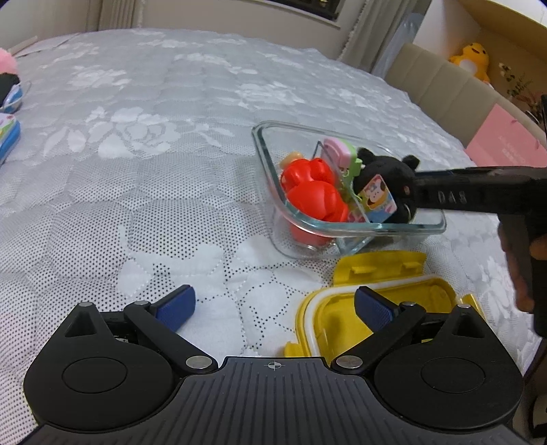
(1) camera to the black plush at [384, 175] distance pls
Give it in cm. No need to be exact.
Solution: ~21 cm
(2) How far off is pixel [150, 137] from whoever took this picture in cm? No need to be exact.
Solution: ~25 cm
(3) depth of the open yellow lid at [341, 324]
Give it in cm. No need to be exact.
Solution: ~16 cm
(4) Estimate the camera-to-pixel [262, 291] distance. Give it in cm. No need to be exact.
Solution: ~17 cm
